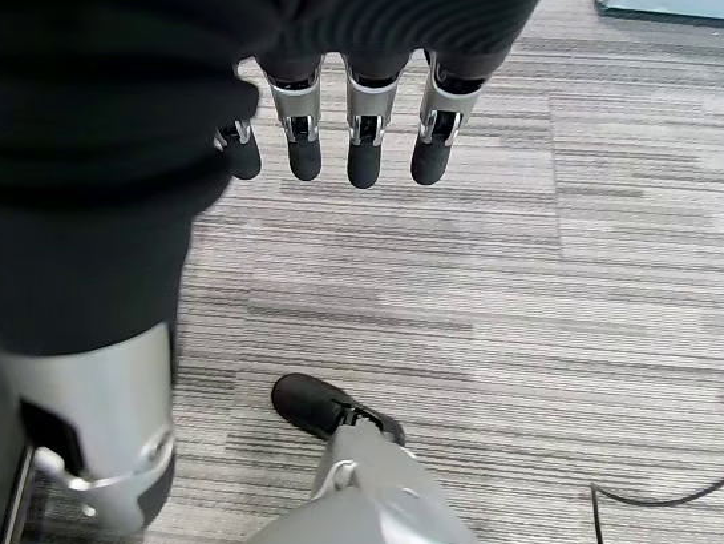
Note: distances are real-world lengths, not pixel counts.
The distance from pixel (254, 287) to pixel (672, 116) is 71.6 cm.
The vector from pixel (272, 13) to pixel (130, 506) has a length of 9.2 cm.
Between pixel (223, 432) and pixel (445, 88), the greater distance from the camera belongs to pixel (223, 432).
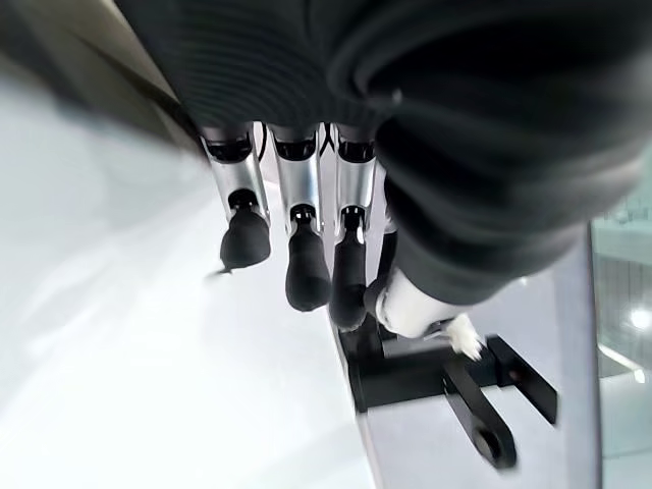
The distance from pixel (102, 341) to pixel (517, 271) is 9.4 cm.
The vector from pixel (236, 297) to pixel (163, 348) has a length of 2.5 cm.
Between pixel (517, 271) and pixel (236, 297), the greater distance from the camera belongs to pixel (236, 297).
